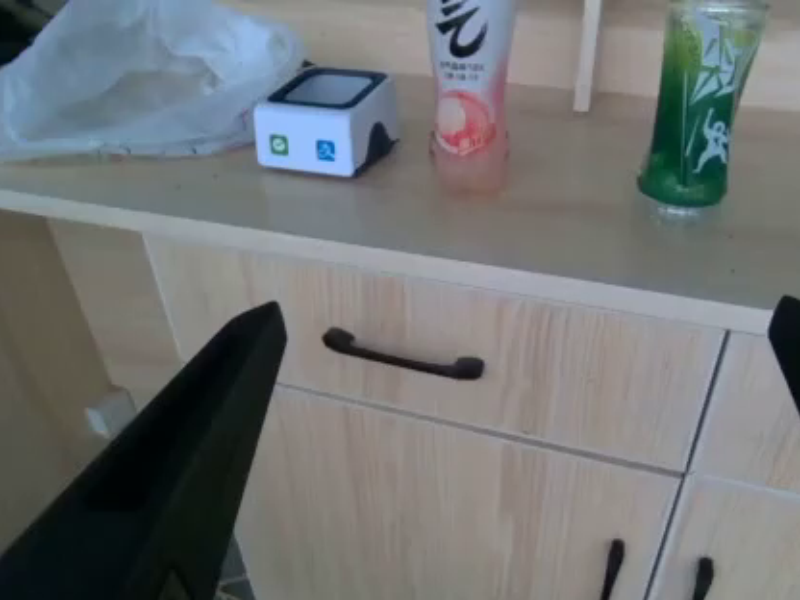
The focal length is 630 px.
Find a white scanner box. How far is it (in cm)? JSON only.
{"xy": [327, 118], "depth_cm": 53.0}
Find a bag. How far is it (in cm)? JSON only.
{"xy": [139, 77], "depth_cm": 76.8}
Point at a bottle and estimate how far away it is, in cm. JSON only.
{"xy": [470, 64], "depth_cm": 45.7}
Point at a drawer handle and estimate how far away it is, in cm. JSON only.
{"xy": [464, 372], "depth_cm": 47.4}
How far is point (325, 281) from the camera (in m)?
0.476
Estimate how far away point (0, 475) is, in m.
1.231
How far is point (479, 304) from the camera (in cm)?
44.5
